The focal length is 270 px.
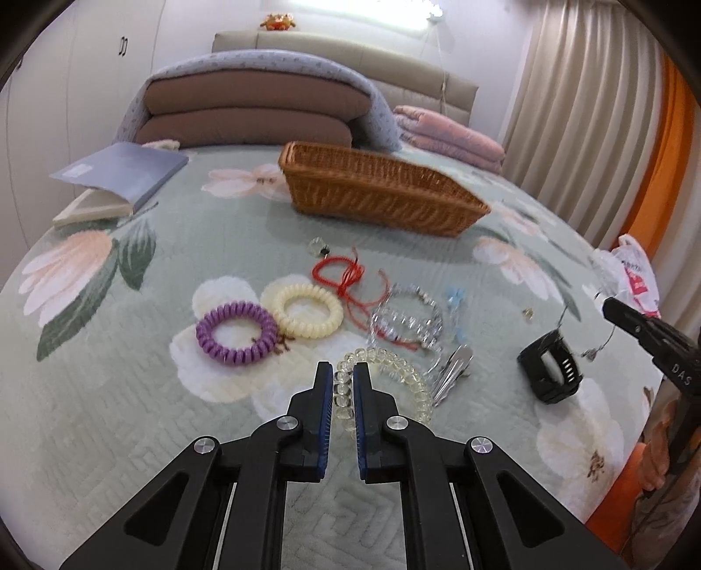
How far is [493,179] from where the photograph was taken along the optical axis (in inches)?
43.71

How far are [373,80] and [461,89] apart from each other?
2.325 ft

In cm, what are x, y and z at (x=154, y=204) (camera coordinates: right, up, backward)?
(-26.5, 13.3, -29.1)

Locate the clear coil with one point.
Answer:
(386,382)

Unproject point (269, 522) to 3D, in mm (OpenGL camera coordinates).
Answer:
(-16, -48, -42)

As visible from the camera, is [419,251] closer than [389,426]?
No

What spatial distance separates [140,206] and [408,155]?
920mm

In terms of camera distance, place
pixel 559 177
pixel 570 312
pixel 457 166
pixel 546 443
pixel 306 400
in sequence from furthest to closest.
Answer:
pixel 559 177 → pixel 457 166 → pixel 570 312 → pixel 546 443 → pixel 306 400

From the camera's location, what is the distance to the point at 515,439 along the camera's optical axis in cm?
14.9

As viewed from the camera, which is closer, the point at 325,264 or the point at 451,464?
the point at 451,464

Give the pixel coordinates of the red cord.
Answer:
(346, 276)

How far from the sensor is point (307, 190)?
0.941ft

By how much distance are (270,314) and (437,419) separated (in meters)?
0.139

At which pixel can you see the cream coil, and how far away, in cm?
(307, 309), 20.8 cm

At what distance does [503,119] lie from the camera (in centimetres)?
174.1

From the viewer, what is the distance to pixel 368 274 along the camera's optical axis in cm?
25.6

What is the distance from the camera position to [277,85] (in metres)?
0.523

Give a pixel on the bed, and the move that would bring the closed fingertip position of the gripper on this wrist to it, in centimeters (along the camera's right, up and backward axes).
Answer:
(132, 395), offset (-13.1, -2.4, 1.0)

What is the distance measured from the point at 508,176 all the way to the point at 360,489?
2.512 meters

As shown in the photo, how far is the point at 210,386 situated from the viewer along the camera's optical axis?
0.468 feet

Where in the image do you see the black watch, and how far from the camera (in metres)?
(550, 371), 0.174 metres

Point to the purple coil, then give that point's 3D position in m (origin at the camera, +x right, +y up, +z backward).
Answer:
[237, 333], at (-0.074, -0.023, -0.175)

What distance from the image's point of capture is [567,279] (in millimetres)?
395
